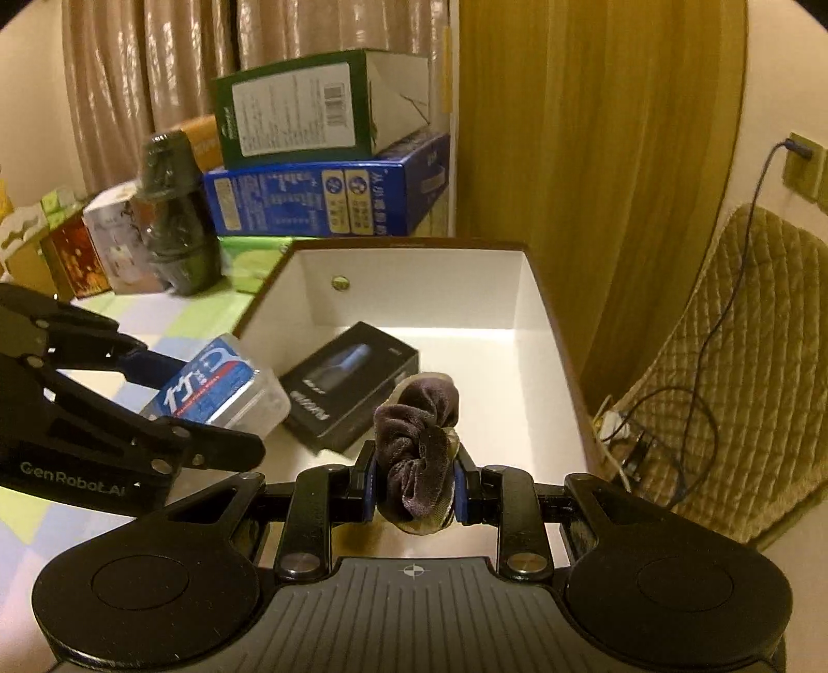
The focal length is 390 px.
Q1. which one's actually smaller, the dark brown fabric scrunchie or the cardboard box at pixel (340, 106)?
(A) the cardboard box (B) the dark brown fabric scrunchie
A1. (B)

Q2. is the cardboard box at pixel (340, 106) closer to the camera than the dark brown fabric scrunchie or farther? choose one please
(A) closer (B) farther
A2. (B)

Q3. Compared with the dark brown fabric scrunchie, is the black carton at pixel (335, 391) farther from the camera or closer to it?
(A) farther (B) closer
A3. (A)

